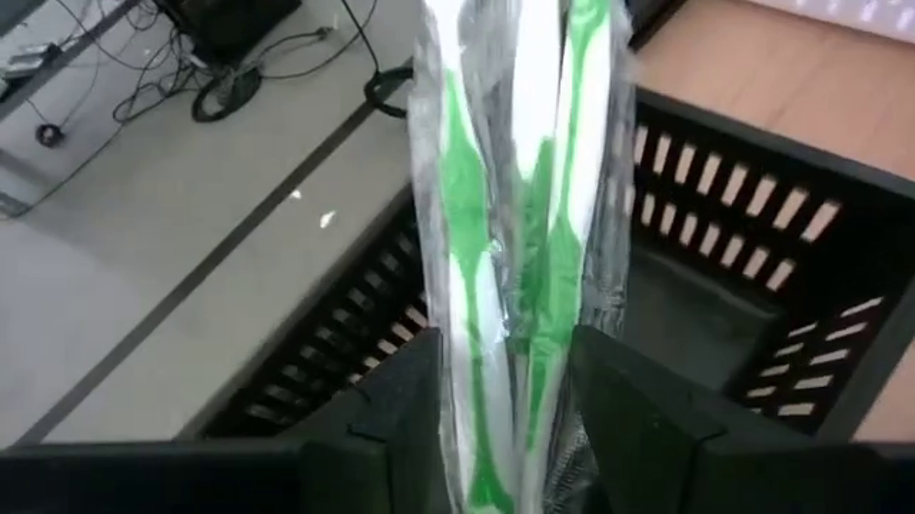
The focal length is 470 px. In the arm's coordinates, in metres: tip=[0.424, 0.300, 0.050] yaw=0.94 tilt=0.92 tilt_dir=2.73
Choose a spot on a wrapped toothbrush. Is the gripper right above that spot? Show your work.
Wrapped toothbrush: at (501, 329)
Spot straight below the gripper: (504, 342)
Gap right in the picture ≈ 0.000 m
Gap up in the picture ≈ 0.001 m
Picture right, in the arm's axes = (cos(yaw), sin(yaw)) = (cos(0.94), sin(0.94)) = (0.590, 0.808)
Picture up, in the arm's axes = (-sin(yaw), cos(yaw)) = (-0.808, 0.590)
Move = gap right × picture right + gap up × picture up = 0.000 × (0.590, 0.808) + 0.001 × (-0.808, 0.590) = (-0.001, 0.001) m
Target = tip + move = (0.424, 0.300) + (-0.001, 0.001) = (0.423, 0.301) m
Length of the move = √((-0.001)² + 0.001²) = 0.001 m
Lined up (within 0.02 m)? 0.001 < 0.02, so yes
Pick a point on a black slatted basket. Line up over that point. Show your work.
Black slatted basket: at (744, 214)
Spot straight below the gripper: (504, 342)
Gap right in the picture ≈ 0.064 m
Gap up in the picture ≈ 0.033 m
Picture right, in the arm's axes = (cos(yaw), sin(yaw)) = (cos(0.94), sin(0.94)) = (0.590, 0.808)
Picture up, in the arm's axes = (-sin(yaw), cos(yaw)) = (-0.808, 0.590)
Move = gap right × picture right + gap up × picture up = 0.064 × (0.590, 0.808) + 0.033 × (-0.808, 0.590) = (0.011, 0.071) m
Target = tip + move = (0.424, 0.300) + (0.011, 0.071) = (0.435, 0.371) m
Length of the move = √(0.011² + 0.071²) = 0.072 m
Lined up already (within 0.02 m)? 0.072 ≥ 0.02, so no
